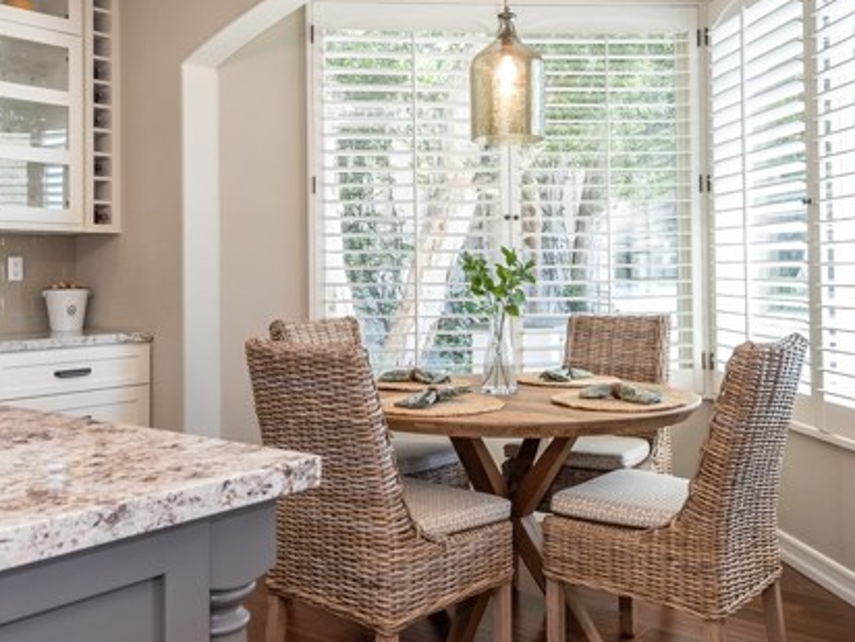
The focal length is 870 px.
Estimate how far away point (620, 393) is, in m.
2.65
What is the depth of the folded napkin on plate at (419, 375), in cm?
302.0
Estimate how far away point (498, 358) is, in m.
2.88
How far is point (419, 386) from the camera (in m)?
2.94
